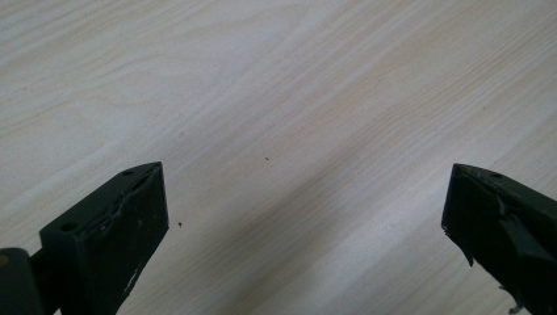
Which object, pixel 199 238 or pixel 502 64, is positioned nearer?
pixel 199 238

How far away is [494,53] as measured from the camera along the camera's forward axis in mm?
169

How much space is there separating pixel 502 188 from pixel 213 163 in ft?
0.373

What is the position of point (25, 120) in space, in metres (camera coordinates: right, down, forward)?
(-0.123, -0.018, 0.137)

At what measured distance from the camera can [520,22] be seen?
17.5 centimetres

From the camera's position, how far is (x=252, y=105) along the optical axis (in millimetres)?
149

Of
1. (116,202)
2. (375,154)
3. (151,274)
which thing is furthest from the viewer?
(375,154)

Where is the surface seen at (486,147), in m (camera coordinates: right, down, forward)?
(0.116, -0.006, 0.158)

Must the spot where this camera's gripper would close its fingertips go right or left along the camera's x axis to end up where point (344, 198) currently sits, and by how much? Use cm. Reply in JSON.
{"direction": "right", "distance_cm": 2.4}

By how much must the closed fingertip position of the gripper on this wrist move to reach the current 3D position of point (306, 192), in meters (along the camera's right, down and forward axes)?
(0.005, 0.010, 0.030)

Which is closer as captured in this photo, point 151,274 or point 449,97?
point 151,274

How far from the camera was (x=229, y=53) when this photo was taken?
15.3 centimetres

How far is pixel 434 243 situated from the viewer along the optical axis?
14.5cm

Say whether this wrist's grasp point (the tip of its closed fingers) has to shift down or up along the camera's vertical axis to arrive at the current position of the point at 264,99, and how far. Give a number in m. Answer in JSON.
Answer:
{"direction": "up", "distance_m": 0.038}

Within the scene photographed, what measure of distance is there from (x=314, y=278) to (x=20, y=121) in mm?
161

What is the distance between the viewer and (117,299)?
69 mm

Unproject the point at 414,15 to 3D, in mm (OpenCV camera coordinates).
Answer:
(81, -85, 168)

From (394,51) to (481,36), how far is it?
0.058m

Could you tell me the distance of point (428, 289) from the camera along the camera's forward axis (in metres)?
0.141

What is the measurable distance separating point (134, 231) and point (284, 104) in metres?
0.099

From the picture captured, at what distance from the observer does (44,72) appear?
0.465 ft

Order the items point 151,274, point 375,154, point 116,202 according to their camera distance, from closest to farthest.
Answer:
point 116,202 < point 151,274 < point 375,154

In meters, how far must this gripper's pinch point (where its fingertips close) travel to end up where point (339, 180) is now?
0.039

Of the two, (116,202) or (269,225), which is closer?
(116,202)

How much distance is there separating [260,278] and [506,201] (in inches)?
4.07

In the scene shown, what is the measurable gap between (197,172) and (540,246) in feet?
0.411

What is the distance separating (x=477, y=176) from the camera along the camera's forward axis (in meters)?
0.074
